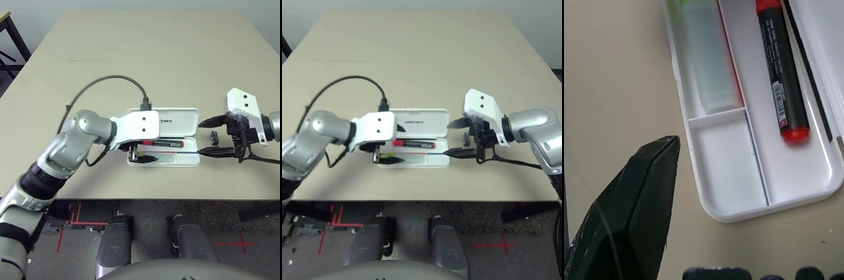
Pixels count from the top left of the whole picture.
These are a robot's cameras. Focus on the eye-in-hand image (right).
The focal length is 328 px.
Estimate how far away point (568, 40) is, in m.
0.232
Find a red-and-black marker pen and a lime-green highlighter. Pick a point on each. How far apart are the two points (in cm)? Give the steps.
Red-and-black marker pen: pixel (780, 60), depth: about 21.0 cm
Lime-green highlighter: pixel (700, 31), depth: about 22.3 cm
Gap across the image: about 5.8 cm
Depth gap = 22.3 - 21.0 = 1.3 cm
Distance = sqrt(gap across the image^2 + depth gap^2) = sqrt(5.8^2 + 1.3^2) = 5.9 cm
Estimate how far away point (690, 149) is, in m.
0.205
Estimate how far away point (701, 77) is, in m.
0.217
